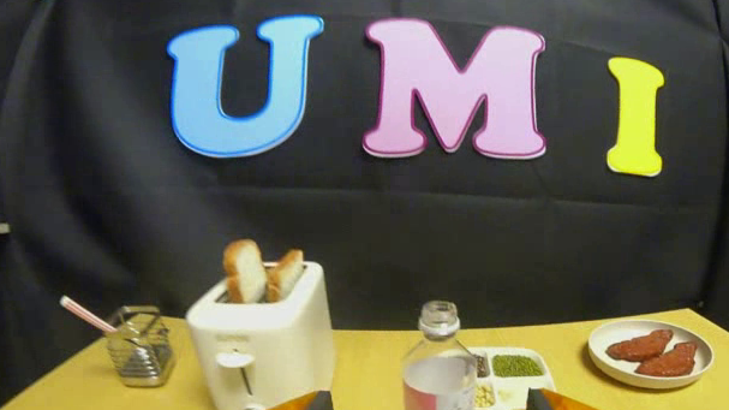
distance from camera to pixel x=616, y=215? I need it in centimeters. 70.1 centimeters
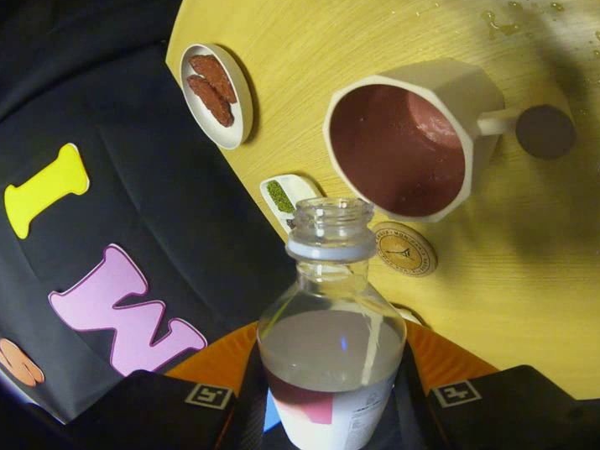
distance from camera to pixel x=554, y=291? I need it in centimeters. 17.9 centimeters
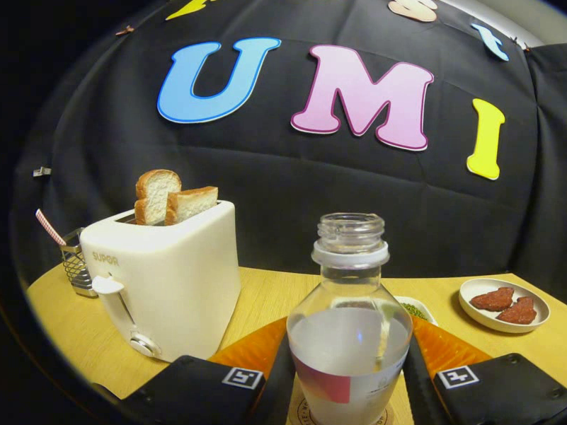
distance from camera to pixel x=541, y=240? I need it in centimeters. 45.7 centimeters
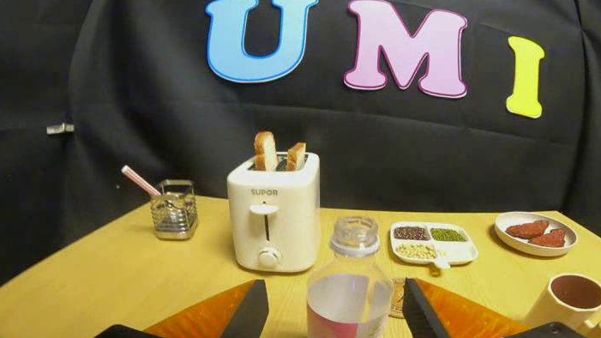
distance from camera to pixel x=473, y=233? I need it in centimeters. 48.8 centimeters
